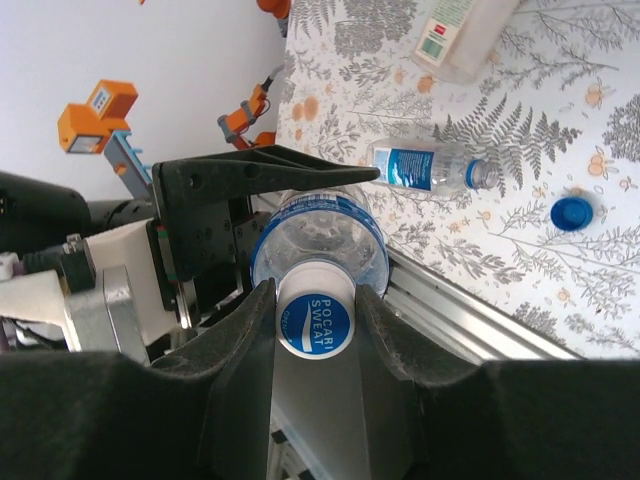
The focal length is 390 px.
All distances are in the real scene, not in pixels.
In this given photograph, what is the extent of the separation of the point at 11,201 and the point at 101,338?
9.8 cm

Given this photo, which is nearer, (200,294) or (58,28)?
(200,294)

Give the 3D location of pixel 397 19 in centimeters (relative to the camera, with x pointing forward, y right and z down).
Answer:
(48.8, 9.4, -27.4)

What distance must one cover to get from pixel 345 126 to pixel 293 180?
39.8 cm

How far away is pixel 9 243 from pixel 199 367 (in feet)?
0.59

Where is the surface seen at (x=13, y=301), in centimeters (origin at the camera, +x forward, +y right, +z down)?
(14.1, -11.2, 2.3)

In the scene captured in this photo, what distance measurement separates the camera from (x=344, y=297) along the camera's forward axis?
0.444ft

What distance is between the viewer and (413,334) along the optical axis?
9.2 centimetres

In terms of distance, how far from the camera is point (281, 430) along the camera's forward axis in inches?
33.93

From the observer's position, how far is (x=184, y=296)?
0.21 meters

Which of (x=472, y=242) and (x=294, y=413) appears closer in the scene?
(x=472, y=242)

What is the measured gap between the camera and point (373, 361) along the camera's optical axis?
101 millimetres

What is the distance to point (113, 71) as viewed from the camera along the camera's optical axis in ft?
2.00

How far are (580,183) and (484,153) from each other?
9.9 centimetres

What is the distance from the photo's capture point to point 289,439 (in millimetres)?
835

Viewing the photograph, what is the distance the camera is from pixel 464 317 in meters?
0.46

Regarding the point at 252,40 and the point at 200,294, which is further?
the point at 252,40

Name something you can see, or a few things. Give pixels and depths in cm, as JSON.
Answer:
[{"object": "slim bottle", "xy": [460, 35], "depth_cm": 36.3}, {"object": "cap", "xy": [316, 322], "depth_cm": 13.5}]
